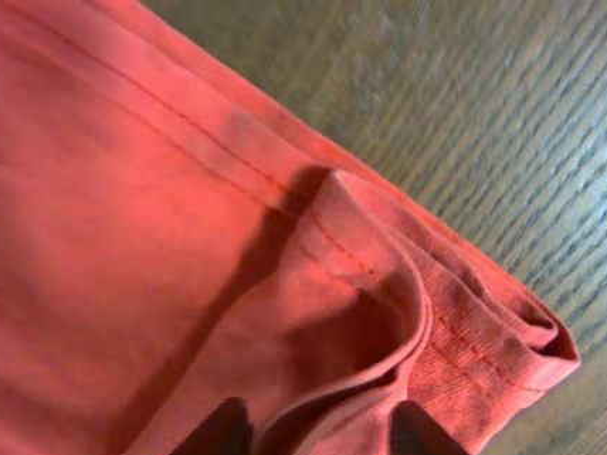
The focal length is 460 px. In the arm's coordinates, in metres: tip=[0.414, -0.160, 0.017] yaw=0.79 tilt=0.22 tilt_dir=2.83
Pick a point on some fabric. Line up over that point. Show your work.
Fabric: pixel (146, 260)
Spot straight below the gripper: (317, 421)
Offset right in the picture ≈ -0.044 m
Offset up in the picture ≈ 0.028 m
Picture right, in the arm's axes = (cos(yaw), sin(yaw)) = (cos(0.79), sin(0.79)) = (0.704, 0.710)
Picture up, in the arm's axes = (-sin(yaw), cos(yaw)) = (-0.710, 0.704)
Move = offset right × picture right + offset up × picture up = -0.044 × (0.704, 0.710) + 0.028 × (-0.710, 0.704) = (-0.051, -0.012) m
Goal = tip + move = (0.414, -0.160) + (-0.051, -0.012) = (0.363, -0.172) m
Length of the move = √((-0.051)² + (-0.012)²) = 0.052 m
Lined up before moving (within 0.02 m)? 0.052 ≥ 0.02, so no
